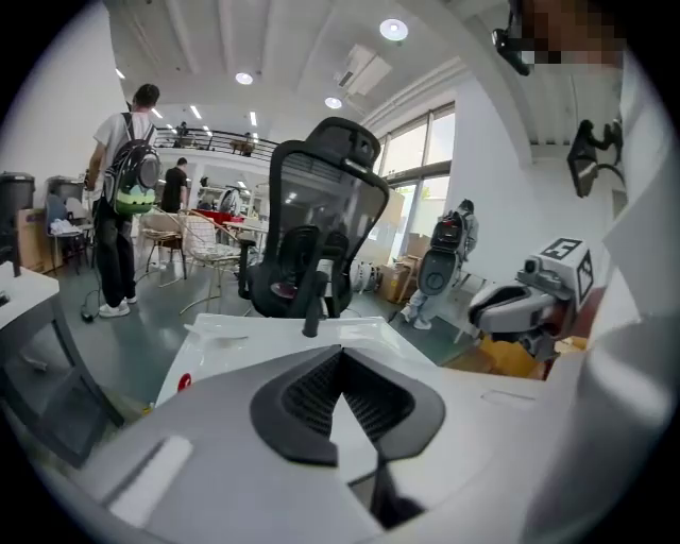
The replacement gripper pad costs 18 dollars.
Prompt: How much distance separates the camera from the surface at (300, 346)? A rough figure will do.
Response: 0.4 m

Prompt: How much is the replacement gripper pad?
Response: 18 dollars

Prompt: Is the point at (227, 332) further away from the camera than the surface at (428, 155)? (yes/no)
Response: No

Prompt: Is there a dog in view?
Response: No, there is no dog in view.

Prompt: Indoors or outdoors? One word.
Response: Indoors

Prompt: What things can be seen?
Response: A black mesh office chair, a white table, a black gripper, a robot arm, people with backpacks, other chairs, windows and ceiling lights are in view.

